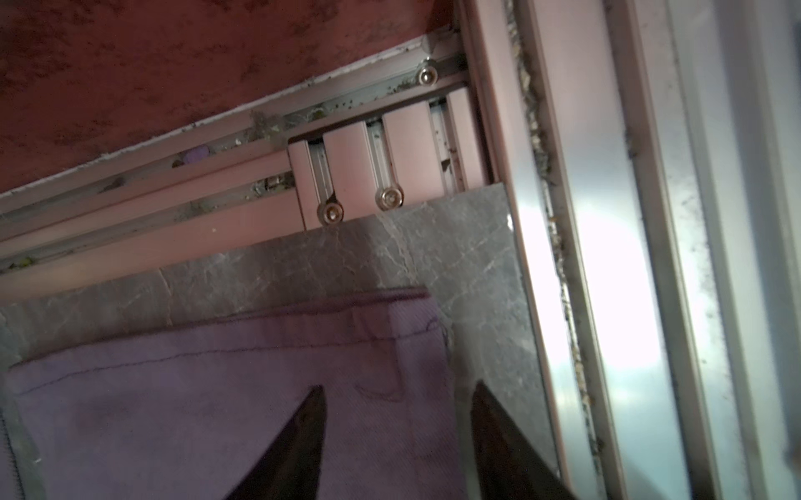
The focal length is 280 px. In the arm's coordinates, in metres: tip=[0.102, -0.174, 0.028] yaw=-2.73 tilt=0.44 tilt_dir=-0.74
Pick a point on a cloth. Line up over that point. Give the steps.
Cloth: at (154, 415)
Going straight down, the gripper lands at: (404, 382)
Offset right in the picture ≈ -0.124 m
Offset up in the picture ≈ -0.030 m
Picture right, in the arm's axes = (cos(yaw), sin(yaw)) = (cos(-2.73), sin(-2.73)) = (-0.916, -0.400)
Picture up, in the arm's axes = (-sin(yaw), cos(yaw)) = (0.400, -0.916)
Move = offset right · picture right + offset up · picture up = -0.124 · (-0.916, -0.400) + (-0.030) · (0.400, -0.916) = (0.102, 0.077) m
Goal = tip + move = (0.102, -0.174) + (0.102, 0.077) = (0.204, -0.097) m
Distance to move = √(0.102² + 0.077²) = 0.128 m
Already lined up (within 0.02 m)? 0.128 ≥ 0.02, so no
